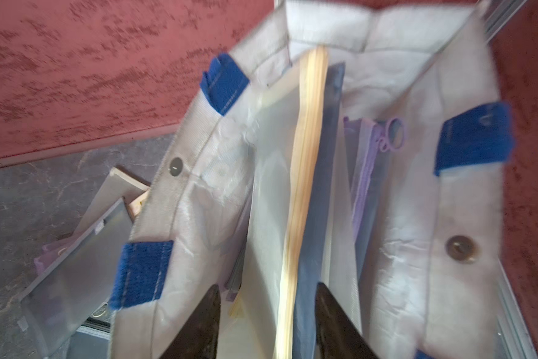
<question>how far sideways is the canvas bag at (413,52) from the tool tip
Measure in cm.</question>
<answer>It's 12.2 cm right.</answer>
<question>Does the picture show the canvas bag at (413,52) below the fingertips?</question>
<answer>No.</answer>
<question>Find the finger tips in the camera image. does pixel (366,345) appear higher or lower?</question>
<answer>In the camera image, pixel (366,345) appears lower than the finger tips.</answer>
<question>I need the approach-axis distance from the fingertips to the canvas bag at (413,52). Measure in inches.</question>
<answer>Approximately 5.3 in.</answer>
